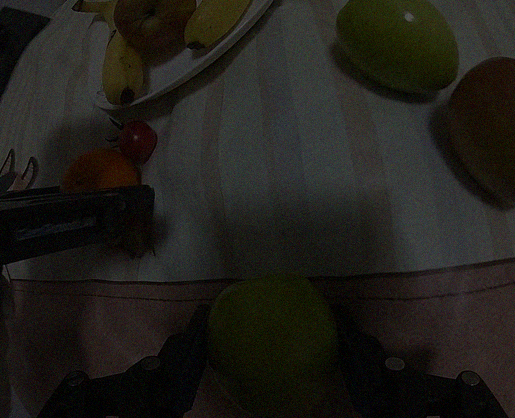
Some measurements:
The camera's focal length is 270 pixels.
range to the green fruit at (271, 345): 0.075 meters
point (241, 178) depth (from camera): 0.128 meters
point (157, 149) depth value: 0.160 meters
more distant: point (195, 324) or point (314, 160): point (314, 160)
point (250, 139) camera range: 0.129 meters
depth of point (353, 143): 0.110 meters
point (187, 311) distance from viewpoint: 0.131 meters
